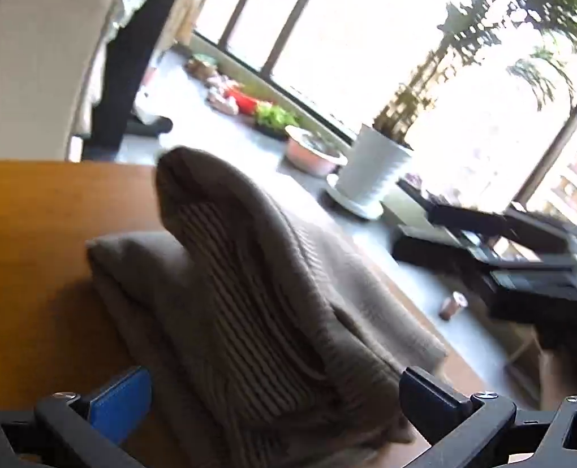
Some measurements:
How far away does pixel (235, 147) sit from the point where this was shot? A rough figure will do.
7 feet
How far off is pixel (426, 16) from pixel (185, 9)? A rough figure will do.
5 feet
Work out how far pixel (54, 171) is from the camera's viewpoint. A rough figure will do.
1 foot
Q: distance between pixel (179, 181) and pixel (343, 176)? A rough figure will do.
6 feet
